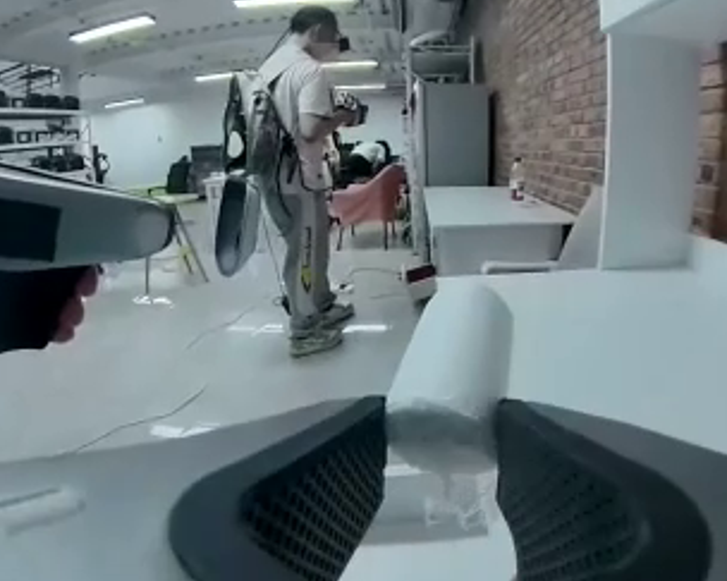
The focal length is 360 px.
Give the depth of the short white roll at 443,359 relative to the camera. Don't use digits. Eleven centimetres
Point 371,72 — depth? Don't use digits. Four hundred ten centimetres
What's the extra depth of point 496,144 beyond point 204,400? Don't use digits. Eighty-three centimetres
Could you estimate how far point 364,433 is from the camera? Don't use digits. Ten centimetres
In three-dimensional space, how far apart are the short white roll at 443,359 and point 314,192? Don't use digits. One hundred seventy-one centimetres
